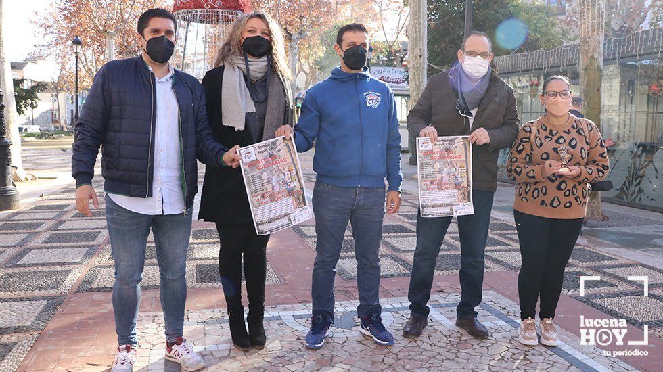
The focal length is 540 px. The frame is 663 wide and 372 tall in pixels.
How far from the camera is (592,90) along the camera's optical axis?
8.81 metres

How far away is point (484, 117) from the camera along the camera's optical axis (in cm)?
365

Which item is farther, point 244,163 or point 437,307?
point 437,307

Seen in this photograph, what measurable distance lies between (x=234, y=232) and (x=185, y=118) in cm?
76

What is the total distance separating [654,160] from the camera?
9789 millimetres

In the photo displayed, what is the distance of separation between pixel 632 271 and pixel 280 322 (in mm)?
3888

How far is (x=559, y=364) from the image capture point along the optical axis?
3348 mm

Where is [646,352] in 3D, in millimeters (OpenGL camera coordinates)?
(2071, -1092, -3578)

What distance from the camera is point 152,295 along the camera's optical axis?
4.55m

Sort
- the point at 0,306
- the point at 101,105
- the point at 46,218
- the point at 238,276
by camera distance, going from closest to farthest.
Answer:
1. the point at 101,105
2. the point at 238,276
3. the point at 0,306
4. the point at 46,218

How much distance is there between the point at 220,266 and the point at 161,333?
737 millimetres

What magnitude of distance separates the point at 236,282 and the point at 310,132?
41.7 inches

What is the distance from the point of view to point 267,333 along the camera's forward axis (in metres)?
3.79

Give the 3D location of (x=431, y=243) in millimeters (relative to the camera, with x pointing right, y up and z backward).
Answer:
(694, -400, -3762)

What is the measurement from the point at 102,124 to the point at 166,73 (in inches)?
18.6

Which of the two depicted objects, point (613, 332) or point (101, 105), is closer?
point (101, 105)

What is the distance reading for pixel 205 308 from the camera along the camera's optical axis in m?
4.26

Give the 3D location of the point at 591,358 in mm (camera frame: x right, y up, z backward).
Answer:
(1642, -1091, -3436)

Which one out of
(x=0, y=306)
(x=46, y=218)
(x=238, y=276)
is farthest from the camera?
(x=46, y=218)

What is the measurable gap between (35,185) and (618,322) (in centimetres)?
1246

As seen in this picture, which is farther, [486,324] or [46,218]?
[46,218]

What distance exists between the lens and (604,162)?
11.5 feet

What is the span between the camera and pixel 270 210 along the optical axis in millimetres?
3242
